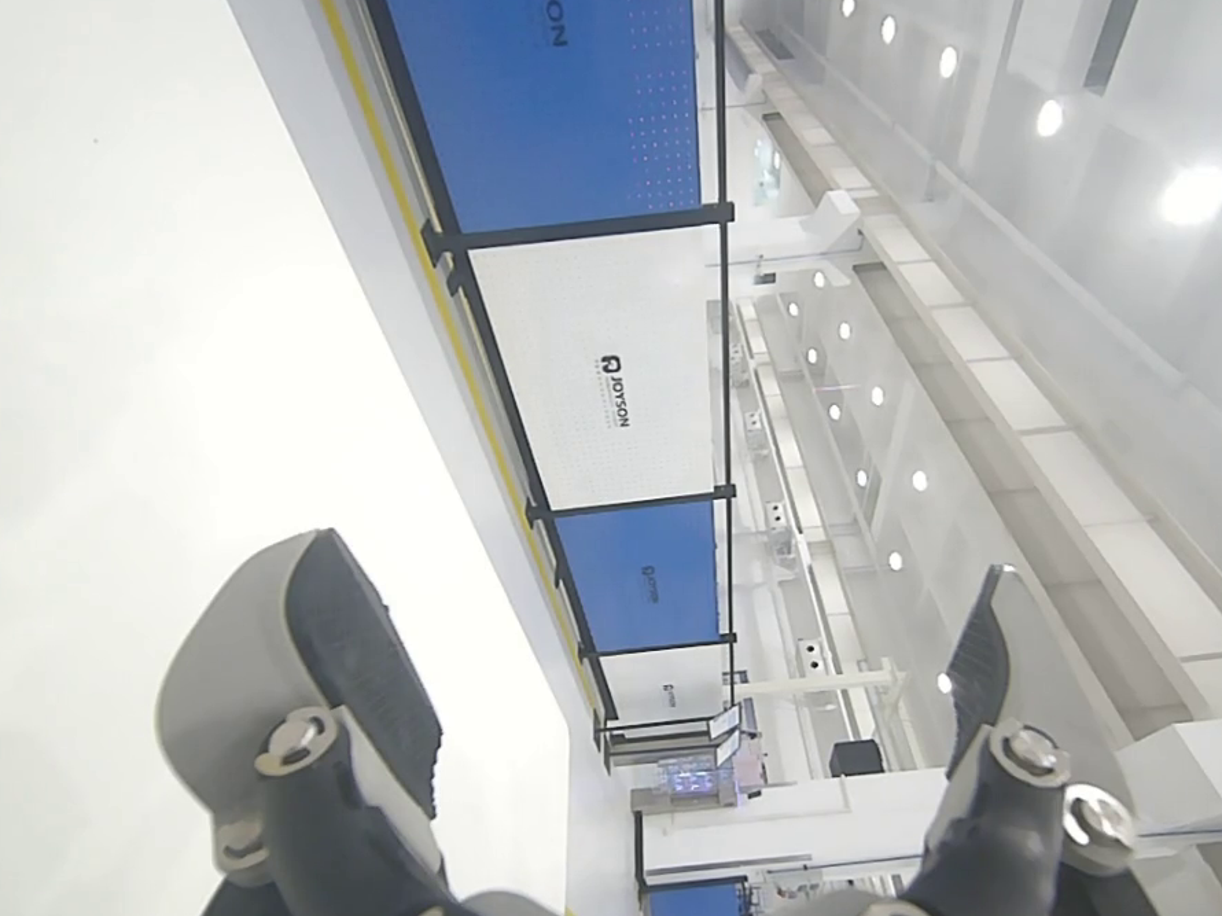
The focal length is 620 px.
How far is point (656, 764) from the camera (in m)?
3.90
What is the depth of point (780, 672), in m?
5.22
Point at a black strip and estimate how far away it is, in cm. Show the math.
Location: (691, 216)
Edge pixels: (439, 245), (734, 212)
Size in the image = √((734 - 439)² + (245 - 212)²) = 297 px
Physical size ≈ 101.1 cm
Distance = focal length · physical size / size in the image = 620 · 101.1 / 297 = 211.1 cm
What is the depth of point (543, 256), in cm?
213.0
